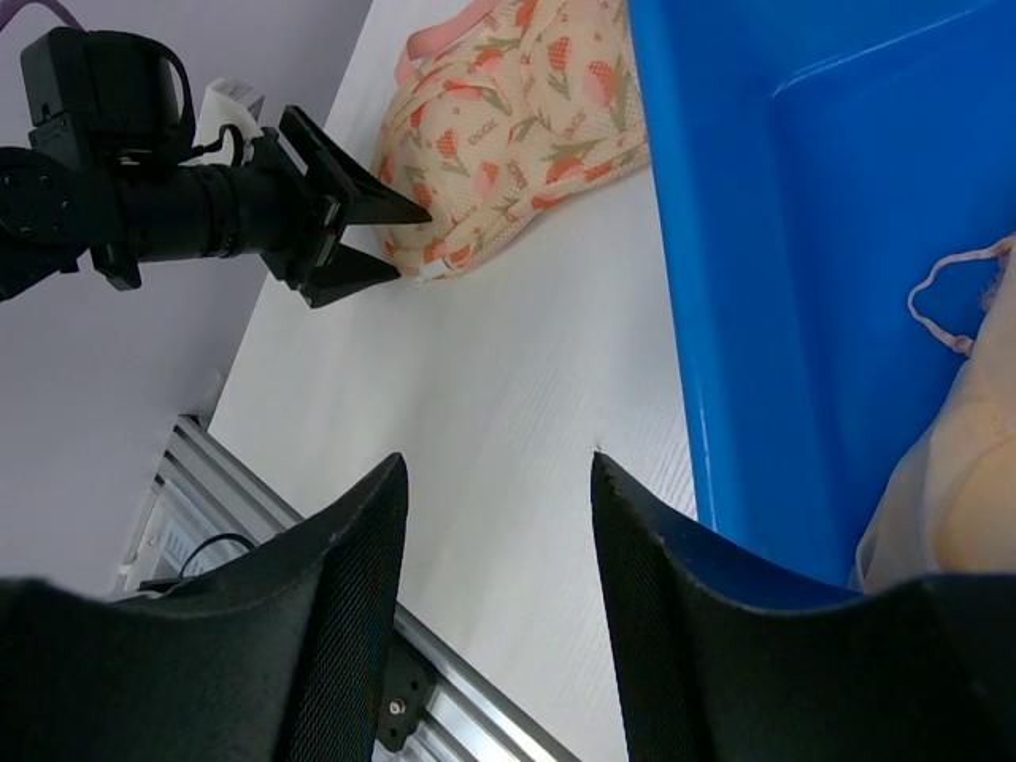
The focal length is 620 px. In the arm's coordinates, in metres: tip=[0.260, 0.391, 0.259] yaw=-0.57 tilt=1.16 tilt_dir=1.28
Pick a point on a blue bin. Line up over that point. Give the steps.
Blue bin: pixel (834, 138)
Where the gripper would land: (732, 492)
Offset right in the image ~ 0.073 m
Offset up in the image ~ 0.190 m
Image right, in the arm's axes = (cos(yaw), sin(yaw)) = (cos(-0.57), sin(-0.57)) = (0.842, -0.540)
Image up, in the arm's axes = (-sin(yaw), cos(yaw)) = (0.540, 0.842)
Move = offset right * image right + offset up * image up = 0.073 * (0.842, -0.540) + 0.190 * (0.540, 0.842) = (0.164, 0.121) m
Target = tip + move = (0.260, 0.391) + (0.164, 0.121) = (0.424, 0.512) m
Distance to move = sqrt(0.164**2 + 0.121**2) = 0.204 m
Lined up before the move (within 0.02 m)? 0.204 >= 0.02, so no
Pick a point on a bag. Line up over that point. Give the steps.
Bag: pixel (524, 118)
Where the gripper would land: (732, 492)
Offset right in the image ~ -0.105 m
Offset up in the image ~ 0.250 m
Image right, in the arm's axes = (cos(yaw), sin(yaw)) = (cos(-0.57), sin(-0.57)) = (0.842, -0.540)
Image up, in the arm's axes = (-sin(yaw), cos(yaw)) = (0.540, 0.842)
Move = offset right * image right + offset up * image up = -0.105 * (0.842, -0.540) + 0.250 * (0.540, 0.842) = (0.047, 0.267) m
Target = tip + move = (0.260, 0.391) + (0.047, 0.267) = (0.307, 0.658) m
Distance to move = sqrt(0.047**2 + 0.267**2) = 0.271 m
Lined up before the move (within 0.02 m)? 0.271 >= 0.02, so no
